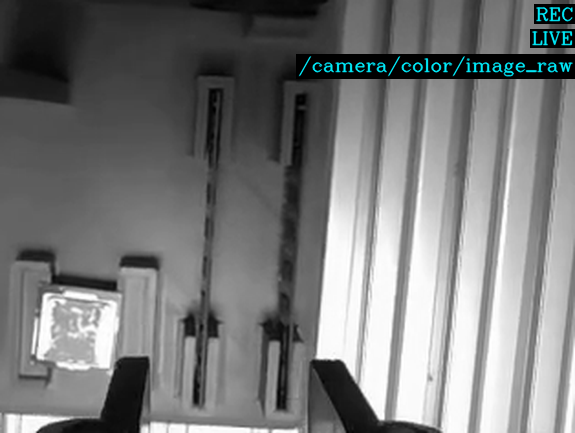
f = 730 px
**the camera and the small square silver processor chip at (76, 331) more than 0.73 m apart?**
no

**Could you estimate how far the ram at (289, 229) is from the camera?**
0.331 m

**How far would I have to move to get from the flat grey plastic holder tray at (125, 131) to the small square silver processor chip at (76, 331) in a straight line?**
0.090 m

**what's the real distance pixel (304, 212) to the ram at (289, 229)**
0.011 m

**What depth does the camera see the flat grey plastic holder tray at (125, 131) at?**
0.313 m

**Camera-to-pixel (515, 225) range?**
0.351 m

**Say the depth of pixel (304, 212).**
0.331 m

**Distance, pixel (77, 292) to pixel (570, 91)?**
0.240 m

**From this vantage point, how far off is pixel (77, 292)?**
0.311 m

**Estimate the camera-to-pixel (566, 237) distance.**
0.355 m

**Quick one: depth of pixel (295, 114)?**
0.312 m

